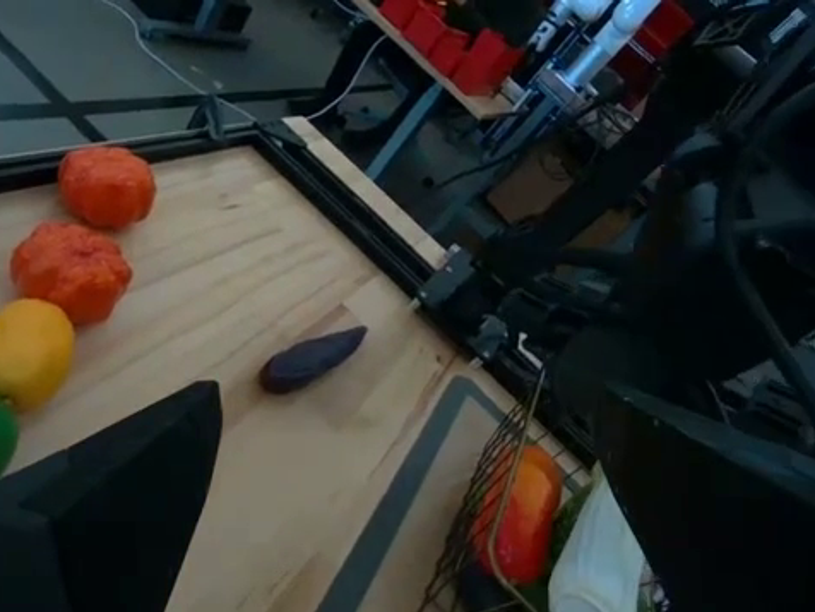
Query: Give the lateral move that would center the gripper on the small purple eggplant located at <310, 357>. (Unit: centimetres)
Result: I'd say 5.9 centimetres left.
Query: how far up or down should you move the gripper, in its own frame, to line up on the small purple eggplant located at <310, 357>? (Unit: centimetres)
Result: In the tool frame, the vertical correction needed to align with the small purple eggplant located at <310, 357> is 15.4 centimetres down.
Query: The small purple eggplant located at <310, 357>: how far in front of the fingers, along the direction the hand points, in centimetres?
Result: The small purple eggplant located at <310, 357> is 36.5 centimetres ahead.
